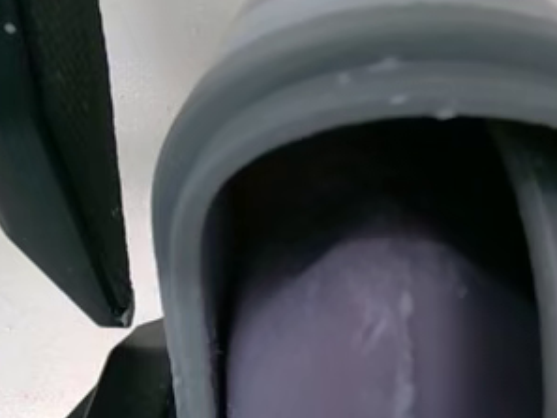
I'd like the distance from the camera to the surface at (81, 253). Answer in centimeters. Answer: roughly 7.0 centimeters
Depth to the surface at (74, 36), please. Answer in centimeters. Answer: roughly 6.9 centimeters
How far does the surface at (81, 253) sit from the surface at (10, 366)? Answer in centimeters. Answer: roughly 7.9 centimeters
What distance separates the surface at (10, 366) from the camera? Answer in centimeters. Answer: roughly 13.8 centimeters
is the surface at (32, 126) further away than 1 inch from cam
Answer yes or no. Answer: yes
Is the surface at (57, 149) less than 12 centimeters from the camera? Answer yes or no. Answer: yes
